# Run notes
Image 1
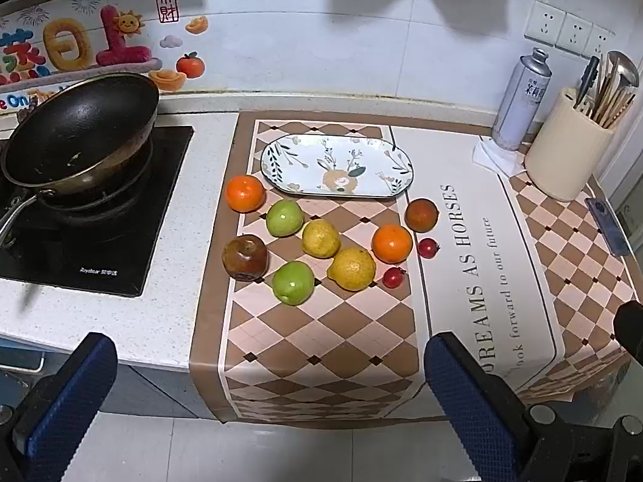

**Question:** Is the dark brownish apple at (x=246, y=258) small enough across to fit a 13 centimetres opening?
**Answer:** Yes

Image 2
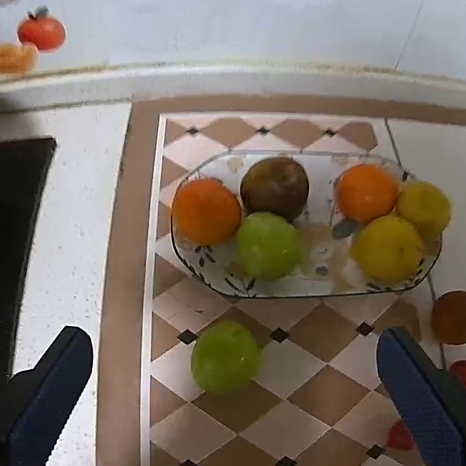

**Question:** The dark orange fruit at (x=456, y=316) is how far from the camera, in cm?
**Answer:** 31 centimetres or so.

